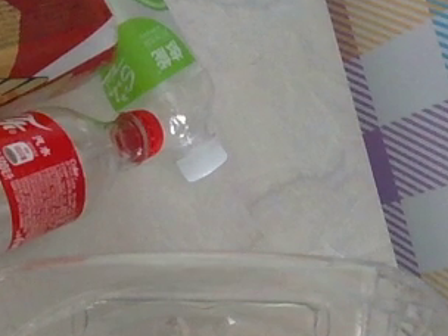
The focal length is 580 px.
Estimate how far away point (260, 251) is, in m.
0.46
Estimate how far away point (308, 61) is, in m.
0.57
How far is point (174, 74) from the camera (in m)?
0.35
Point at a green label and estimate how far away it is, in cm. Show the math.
Pixel: (152, 52)
Endpoints: (102, 80), (174, 31)
Span in the image = sqrt((174 - 102)**2 + (80 - 31)**2) = 87 px
Actual span ~ 5.4 cm
Distance from the camera = focal length * actual span / span in the image = 580 * 5.4 / 87 = 36.0 cm
